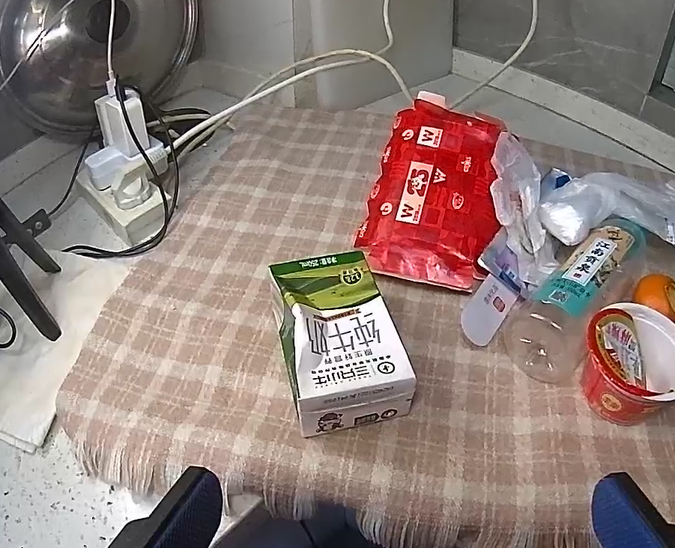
(1) If you measured straight from the red instant-noodle cup at x=640, y=363 to the green-and-white milk carton at x=341, y=341 with a ruler, what would you get (centimeters)?
Solution: 19.5 centimeters
(2) If you measured straight from the orange peel at x=663, y=296 to the point at x=446, y=515 with a ruler, what would you get (centimeters)?
Solution: 21.4 centimeters
(3) If you measured straight from the red snack bag at x=431, y=202 to the checked cloth at x=551, y=464 with a ruler, what would you get (centimeters)?
Solution: 20.7 centimeters
(4) If you measured straight from the point at x=611, y=108 to the steel lid at x=94, y=30 with a ruler, what would you get (centimeters)?
Solution: 69.2 centimeters
